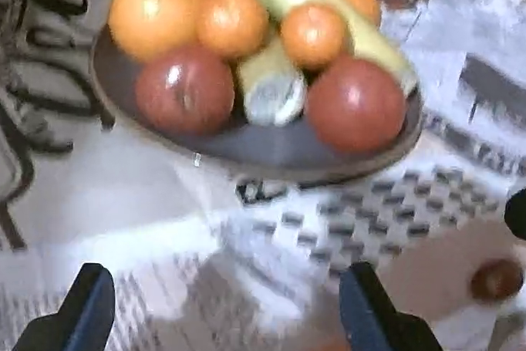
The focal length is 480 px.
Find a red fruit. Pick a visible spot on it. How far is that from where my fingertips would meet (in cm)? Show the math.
Where the fingertips would meet: at (228, 275), depth ≈ 13.1 cm
Red fruit: at (187, 91), depth ≈ 21.0 cm
Forward = object depth - fingertip depth = 21.0 - 13.1 = 7.9 cm
Right of the fingertips ≈ -1.8 cm
Down from the fingertips ≈ -6.2 cm
Total distance = sqrt(forward^2 + right^2 + down^2) = sqrt(7.9^2 + (-1.8)^2 + (-6.2)^2) = 10.2 cm
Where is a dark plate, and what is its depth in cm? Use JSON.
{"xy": [276, 153], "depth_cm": 22.8}
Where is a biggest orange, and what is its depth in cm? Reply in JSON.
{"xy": [152, 18], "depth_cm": 23.8}
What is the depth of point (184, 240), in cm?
19.7
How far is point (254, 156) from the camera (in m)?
0.223
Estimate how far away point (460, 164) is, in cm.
25.6
